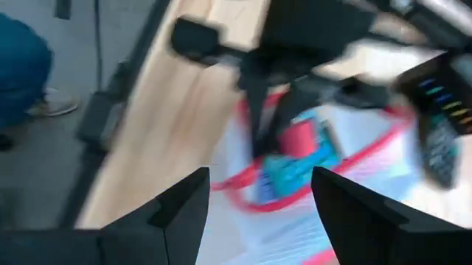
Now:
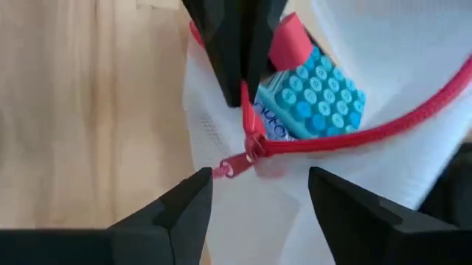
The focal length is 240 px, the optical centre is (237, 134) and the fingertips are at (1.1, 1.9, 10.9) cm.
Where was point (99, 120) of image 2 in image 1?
[173, 141]
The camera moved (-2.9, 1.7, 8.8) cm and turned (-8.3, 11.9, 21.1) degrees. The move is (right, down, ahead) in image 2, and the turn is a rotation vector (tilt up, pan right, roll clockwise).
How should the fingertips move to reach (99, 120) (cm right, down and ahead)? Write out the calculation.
In image 1: (173, 141)
Lens distortion: small
Without the rotation = (173, 141) rotated by (8.3, -11.9, -21.1) degrees = (118, 140)
Disparity in y = 140 - 120 = 20 px
Pixels from centre = 140 - 134 = 6 px
Depth = (focal length * move down - pixels from centre * move ahead) / disparity = (240 * 1.7 - 6 * 8.8) / 20 = (408 - 52.8) / 20 = 355.2 / 20 = 17.8 cm
Right of the camera = (x - centre x) * depth / focal length = (99 - 237) * 17.8 / 240 = -10.2 cm
Down from the camera = (y - centre y) * depth / focal length = (120 - 134) * 17.8 / 240 = -1.0 cm
From the fingertips = (right, down, depth) - fingertips = (-10.2, -1.0, 17.8) - (1.1, 1.9, 10.9) = (-11.3, -2.9, 6.9) cm
If I closed now, would that point be between the fingertips? no
